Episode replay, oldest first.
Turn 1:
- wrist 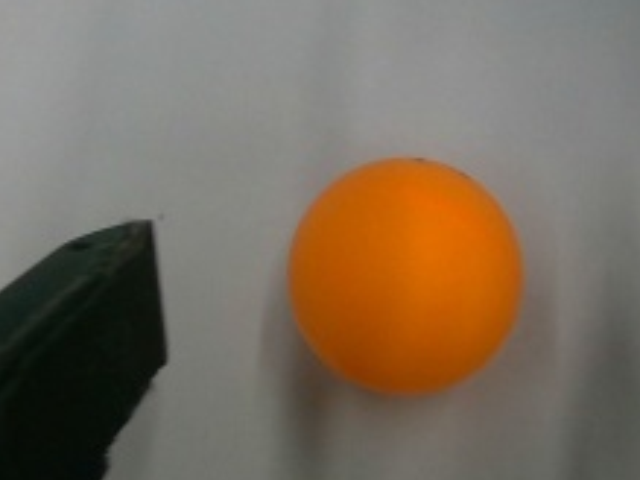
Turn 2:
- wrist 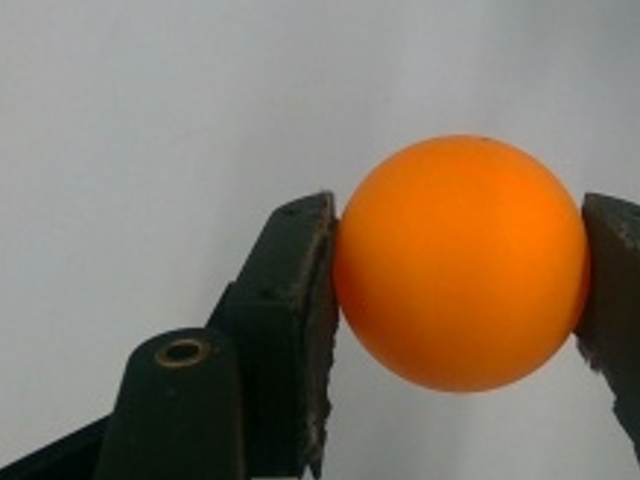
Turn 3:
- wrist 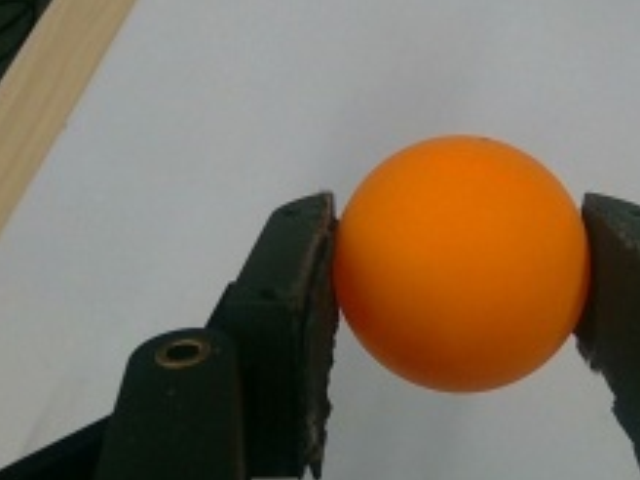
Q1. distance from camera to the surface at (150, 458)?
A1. Looking through the camera, the surface at (150, 458) is about 5.7 centimeters away.

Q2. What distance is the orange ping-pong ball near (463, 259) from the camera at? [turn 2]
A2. The estimated depth of the orange ping-pong ball near (463, 259) from the camera is 7.3 centimeters.

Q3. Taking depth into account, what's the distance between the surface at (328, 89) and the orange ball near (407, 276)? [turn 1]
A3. The segment joining the surface at (328, 89) and the orange ball near (407, 276) has a length of 6.6 centimeters.

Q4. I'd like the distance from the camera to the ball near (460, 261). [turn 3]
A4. The estimated depth of the ball near (460, 261) from the camera is 7.3 centimeters.

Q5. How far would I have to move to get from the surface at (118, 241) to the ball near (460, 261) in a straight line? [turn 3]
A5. The actual distance between the surface at (118, 241) and the ball near (460, 261) is close to 31.1 centimeters.

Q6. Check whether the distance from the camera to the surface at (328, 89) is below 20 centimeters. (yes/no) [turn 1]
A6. yes

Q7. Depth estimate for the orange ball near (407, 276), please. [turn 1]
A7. The orange ball near (407, 276) is at a depth of 9.5 centimeters.

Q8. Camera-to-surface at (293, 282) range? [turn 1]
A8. Seen from the camera, the surface at (293, 282) lies at a depth of 10.7 centimeters.

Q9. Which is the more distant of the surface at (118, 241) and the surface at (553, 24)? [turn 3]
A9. Between the surface at (118, 241) and the surface at (553, 24), the one lying at greater depth is the surface at (118, 241).

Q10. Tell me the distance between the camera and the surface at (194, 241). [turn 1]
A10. The surface at (194, 241) sits 14.5 centimeters from the camera.

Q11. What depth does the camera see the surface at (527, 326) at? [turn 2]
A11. The camera sees the surface at (527, 326) at a depth of 7.4 centimeters.

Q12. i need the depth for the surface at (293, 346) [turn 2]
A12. The surface at (293, 346) lies at roughly 7.2 centimeters from the camera.

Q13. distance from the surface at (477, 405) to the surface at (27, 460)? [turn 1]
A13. The real-world distance between the surface at (477, 405) and the surface at (27, 460) is approximately 8.3 centimeters.

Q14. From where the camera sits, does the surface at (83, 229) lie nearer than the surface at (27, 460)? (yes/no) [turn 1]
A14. no

